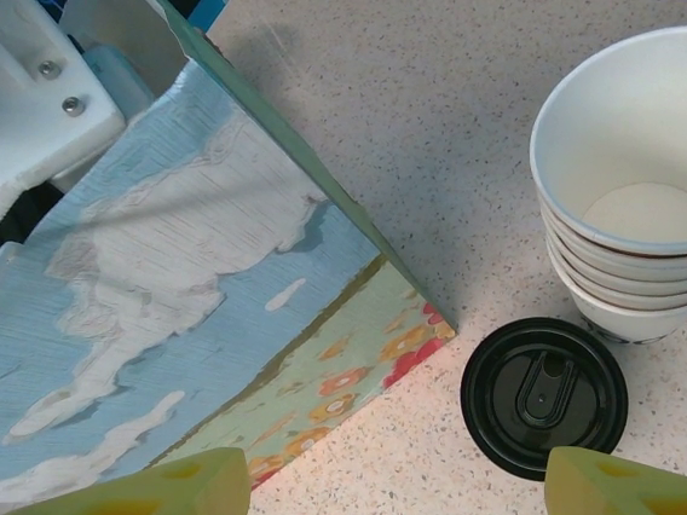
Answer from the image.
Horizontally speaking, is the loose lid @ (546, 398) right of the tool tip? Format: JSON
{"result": true}

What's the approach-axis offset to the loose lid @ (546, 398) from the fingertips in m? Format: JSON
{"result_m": 0.153}

